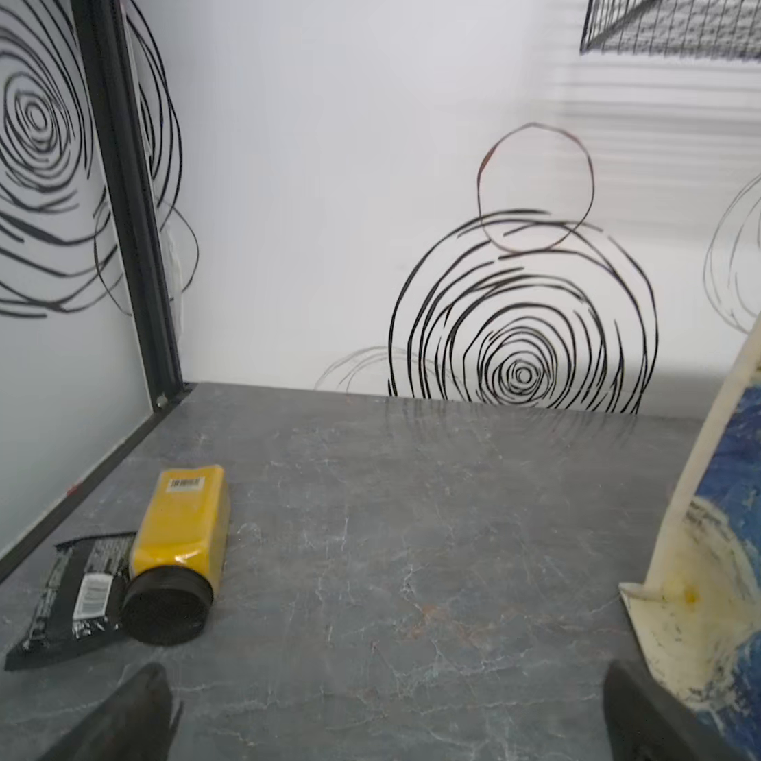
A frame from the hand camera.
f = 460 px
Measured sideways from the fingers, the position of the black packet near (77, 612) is 162 millimeters to the left.
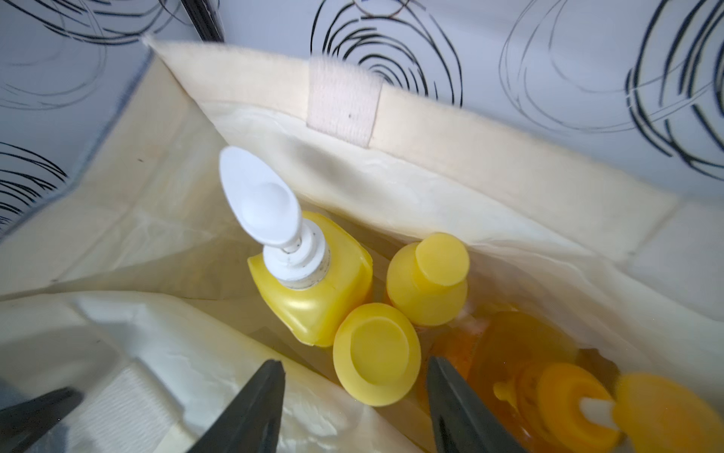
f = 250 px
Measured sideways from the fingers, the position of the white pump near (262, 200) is 37 millimeters to the left.
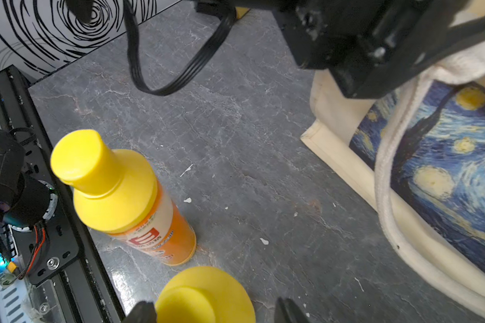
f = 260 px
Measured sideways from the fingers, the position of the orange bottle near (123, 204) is 57 millimeters to the left.
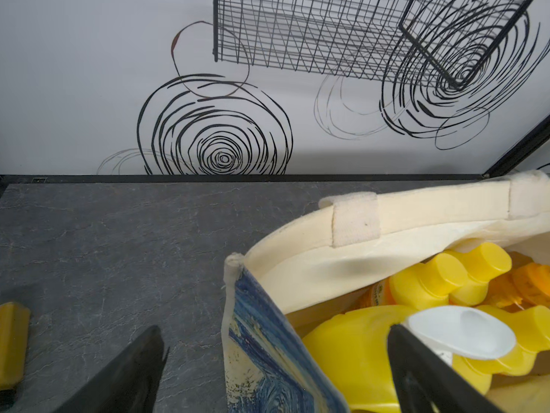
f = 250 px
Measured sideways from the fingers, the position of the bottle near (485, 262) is 187 millimeters to the right.
